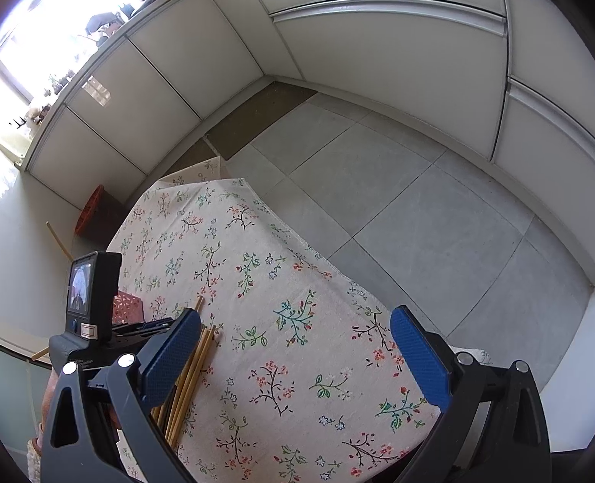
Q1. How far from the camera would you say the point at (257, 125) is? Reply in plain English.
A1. That's 0.914 m.

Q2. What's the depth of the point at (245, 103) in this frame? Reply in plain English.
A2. 1.083 m, roughly.

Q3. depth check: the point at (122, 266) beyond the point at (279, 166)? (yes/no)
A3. No.

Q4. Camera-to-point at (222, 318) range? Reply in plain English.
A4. Approximately 0.252 m.

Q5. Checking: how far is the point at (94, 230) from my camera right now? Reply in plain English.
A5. I'd estimate 0.750 m.

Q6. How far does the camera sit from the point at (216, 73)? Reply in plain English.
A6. 0.875 m from the camera.

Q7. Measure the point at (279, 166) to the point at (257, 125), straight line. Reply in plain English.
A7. They're about 0.334 m apart.

